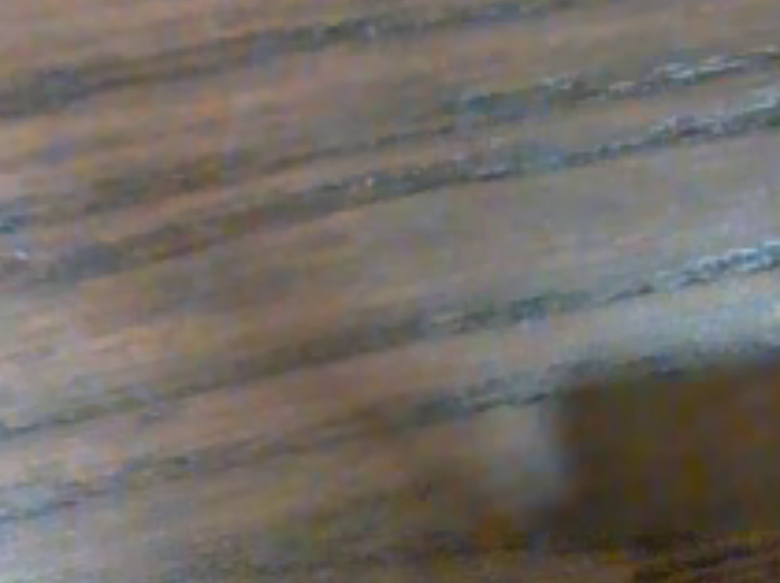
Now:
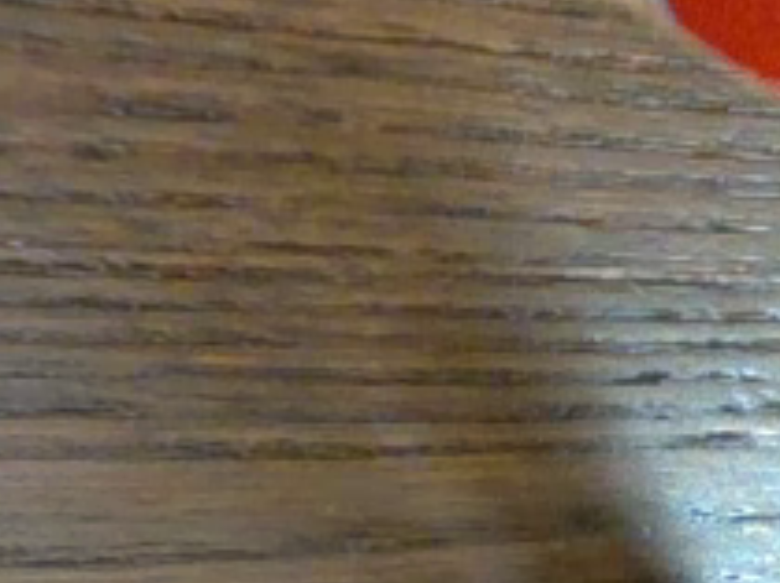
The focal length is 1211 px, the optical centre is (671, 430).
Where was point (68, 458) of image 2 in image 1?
out of view
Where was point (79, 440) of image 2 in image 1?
out of view
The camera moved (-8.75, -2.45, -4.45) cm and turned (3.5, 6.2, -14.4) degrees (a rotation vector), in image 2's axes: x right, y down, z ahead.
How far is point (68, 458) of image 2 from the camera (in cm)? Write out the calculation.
In image 1: out of view, so can't triangulate
Depth ≈ 6.8 cm
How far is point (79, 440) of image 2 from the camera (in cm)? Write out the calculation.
In image 1: out of view, so can't triangulate
Depth ≈ 6.8 cm
